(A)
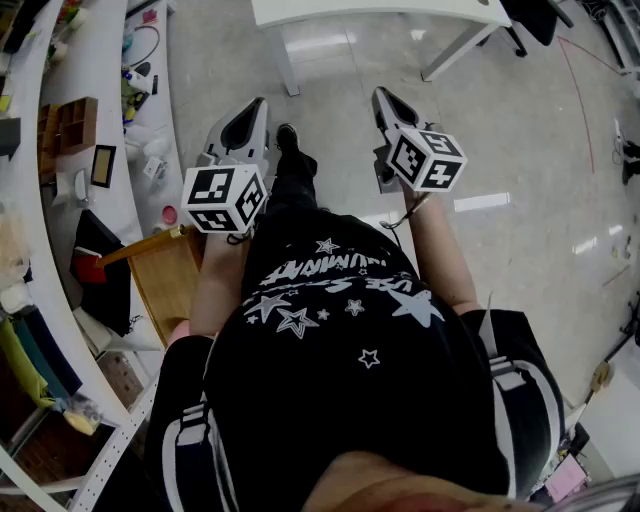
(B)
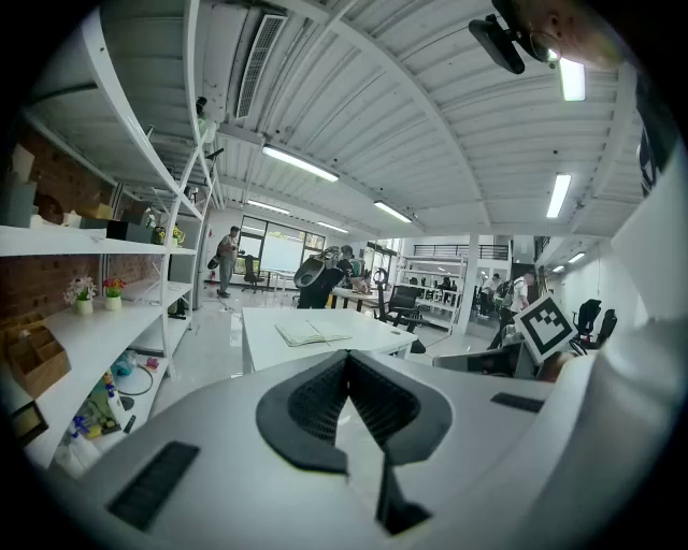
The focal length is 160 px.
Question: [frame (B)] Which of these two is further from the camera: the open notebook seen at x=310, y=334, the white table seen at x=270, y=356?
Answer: Checking the open notebook seen at x=310, y=334 against the white table seen at x=270, y=356, the farther from the camera turns out to be the open notebook.

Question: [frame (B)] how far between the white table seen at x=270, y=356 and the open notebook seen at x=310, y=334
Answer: A string stretched from the white table seen at x=270, y=356 to the open notebook seen at x=310, y=334 would measure 0.22 m.

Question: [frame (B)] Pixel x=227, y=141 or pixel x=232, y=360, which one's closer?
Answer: Weighing pixel x=232, y=360 against pixel x=227, y=141 for camera distance, the nearer is pixel x=232, y=360.

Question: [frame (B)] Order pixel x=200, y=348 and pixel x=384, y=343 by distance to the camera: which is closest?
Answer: Between pixel x=200, y=348 and pixel x=384, y=343, the lens is nearest to pixel x=384, y=343.

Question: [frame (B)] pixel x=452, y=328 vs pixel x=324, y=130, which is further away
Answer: Looking at pixel x=452, y=328 and pixel x=324, y=130, the one further back is pixel x=452, y=328.

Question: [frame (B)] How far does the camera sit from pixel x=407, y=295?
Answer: The camera sees pixel x=407, y=295 at a depth of 2.77 m.

